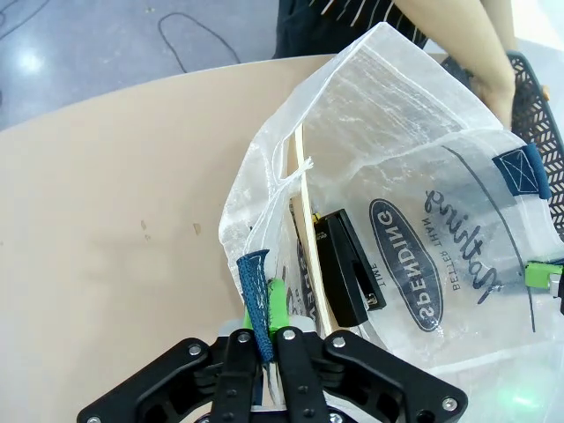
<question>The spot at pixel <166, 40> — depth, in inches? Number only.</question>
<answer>49.5</answer>
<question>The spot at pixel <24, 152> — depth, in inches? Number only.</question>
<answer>11.3</answer>
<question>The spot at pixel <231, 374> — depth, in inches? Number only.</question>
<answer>3.6</answer>
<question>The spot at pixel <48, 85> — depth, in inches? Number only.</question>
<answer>43.5</answer>
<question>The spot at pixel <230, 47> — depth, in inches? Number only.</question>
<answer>52.2</answer>
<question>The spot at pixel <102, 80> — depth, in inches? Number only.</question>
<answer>46.1</answer>
